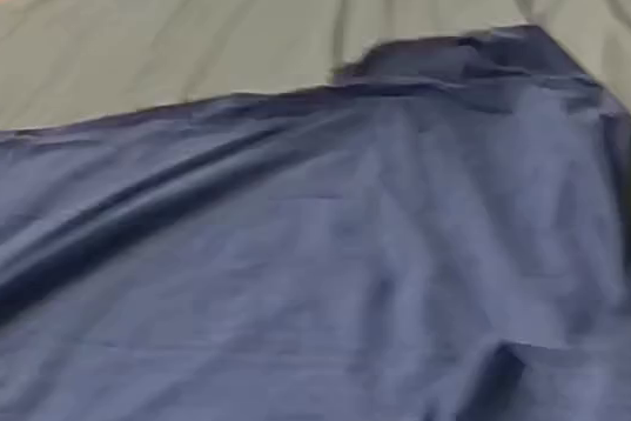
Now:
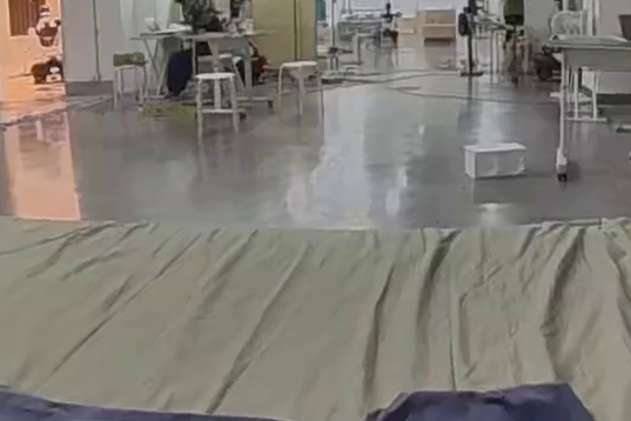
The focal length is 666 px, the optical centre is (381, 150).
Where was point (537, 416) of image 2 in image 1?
[510, 55]
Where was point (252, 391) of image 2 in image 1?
[219, 78]
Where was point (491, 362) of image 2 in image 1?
[462, 20]
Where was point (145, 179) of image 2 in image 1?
out of view
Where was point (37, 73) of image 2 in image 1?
out of view
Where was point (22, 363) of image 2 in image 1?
out of view
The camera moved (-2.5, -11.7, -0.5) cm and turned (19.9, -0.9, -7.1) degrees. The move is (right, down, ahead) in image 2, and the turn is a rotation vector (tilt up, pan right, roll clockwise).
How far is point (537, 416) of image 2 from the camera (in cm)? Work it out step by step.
Same point in image 1: (510, 55)
Lens distortion: too large to triangulate
Depth ≈ 59.1 cm
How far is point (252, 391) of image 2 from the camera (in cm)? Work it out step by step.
Same point in image 1: (219, 78)
Lens distortion: too large to triangulate
Depth ≈ 68.7 cm
